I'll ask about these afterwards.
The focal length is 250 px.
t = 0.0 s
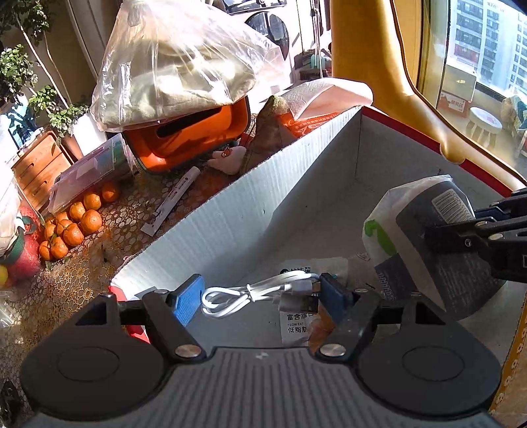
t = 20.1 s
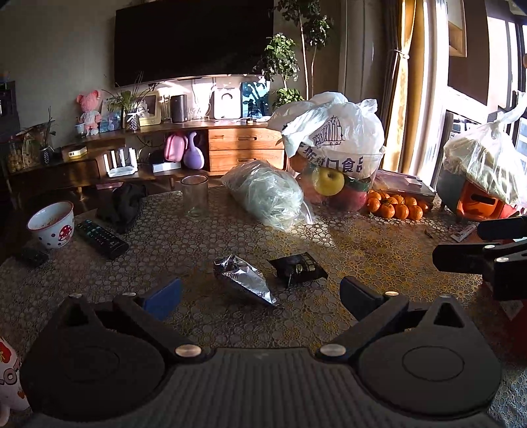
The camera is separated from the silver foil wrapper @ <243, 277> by 272 mm.
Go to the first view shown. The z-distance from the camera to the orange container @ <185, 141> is 337 mm.
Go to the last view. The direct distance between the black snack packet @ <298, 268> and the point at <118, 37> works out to 2001 mm.
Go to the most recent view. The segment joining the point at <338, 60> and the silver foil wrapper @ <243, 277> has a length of 1745 mm.
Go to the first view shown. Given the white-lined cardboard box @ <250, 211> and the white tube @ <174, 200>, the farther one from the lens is the white tube.
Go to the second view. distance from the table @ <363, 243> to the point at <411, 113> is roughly 1387 mm
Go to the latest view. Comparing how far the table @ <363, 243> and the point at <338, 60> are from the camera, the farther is the point at <338, 60>.
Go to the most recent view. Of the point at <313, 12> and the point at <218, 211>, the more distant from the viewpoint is the point at <313, 12>.
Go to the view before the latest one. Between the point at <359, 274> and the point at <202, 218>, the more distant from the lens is the point at <359, 274>.
